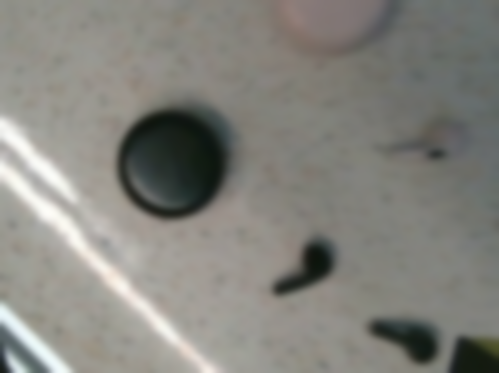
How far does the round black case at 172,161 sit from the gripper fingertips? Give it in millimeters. The round black case at 172,161 is 125 mm away.
